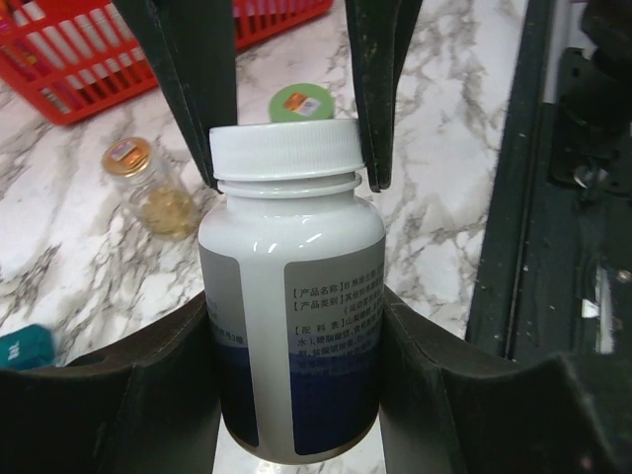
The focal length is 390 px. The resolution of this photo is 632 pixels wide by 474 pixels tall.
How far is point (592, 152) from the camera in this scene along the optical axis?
1.203 ft

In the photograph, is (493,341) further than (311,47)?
No

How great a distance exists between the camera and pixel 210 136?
0.09 meters

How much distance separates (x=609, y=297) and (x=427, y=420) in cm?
32.2

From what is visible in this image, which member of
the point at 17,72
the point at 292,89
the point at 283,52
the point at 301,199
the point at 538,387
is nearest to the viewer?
the point at 538,387

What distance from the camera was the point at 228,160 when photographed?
0.280 ft

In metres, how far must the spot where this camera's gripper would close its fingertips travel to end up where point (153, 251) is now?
0.26

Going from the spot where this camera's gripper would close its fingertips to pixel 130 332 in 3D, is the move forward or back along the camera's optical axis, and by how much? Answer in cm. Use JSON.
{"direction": "forward", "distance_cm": 17.3}

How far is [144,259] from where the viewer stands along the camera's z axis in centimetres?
35.5

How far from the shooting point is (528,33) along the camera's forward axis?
0.48 meters

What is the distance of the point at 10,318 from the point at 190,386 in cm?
33.9

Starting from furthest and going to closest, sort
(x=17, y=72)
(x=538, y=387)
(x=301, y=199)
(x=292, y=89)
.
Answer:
(x=17, y=72) > (x=292, y=89) > (x=301, y=199) > (x=538, y=387)

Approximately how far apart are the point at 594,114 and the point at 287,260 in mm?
423

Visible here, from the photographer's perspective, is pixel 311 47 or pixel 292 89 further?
pixel 311 47

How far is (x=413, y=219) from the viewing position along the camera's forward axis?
14.06 inches

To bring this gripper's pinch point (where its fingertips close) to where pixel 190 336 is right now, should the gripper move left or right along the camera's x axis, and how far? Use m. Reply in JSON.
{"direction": "left", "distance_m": 0.026}

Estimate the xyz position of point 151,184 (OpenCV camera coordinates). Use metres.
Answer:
(-0.130, -0.045, 0.299)

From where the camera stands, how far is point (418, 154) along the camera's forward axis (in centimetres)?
39.2

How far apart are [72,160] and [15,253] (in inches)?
4.54

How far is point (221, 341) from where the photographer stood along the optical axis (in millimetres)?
98

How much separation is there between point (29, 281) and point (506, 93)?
52.1cm

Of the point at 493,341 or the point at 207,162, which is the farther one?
the point at 493,341

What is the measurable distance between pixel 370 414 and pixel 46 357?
304 mm

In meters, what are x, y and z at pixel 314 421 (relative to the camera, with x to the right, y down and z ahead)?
(-0.001, 0.045, 0.097)

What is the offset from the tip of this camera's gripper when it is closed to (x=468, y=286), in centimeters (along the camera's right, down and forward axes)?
(13.2, 1.9, 17.4)

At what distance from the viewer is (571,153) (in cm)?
37.3

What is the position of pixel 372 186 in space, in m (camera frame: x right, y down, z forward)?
(0.014, -0.015, 0.102)
